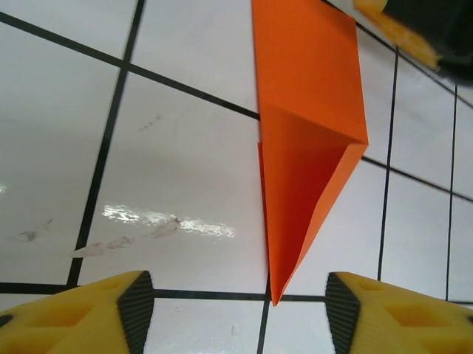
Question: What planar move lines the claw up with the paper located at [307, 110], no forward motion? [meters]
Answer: right by 0.044 metres / up by 0.028 metres

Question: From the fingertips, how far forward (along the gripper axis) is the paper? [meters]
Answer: around 0.119 metres

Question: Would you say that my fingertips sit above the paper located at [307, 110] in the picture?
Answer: no

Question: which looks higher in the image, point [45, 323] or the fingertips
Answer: the fingertips

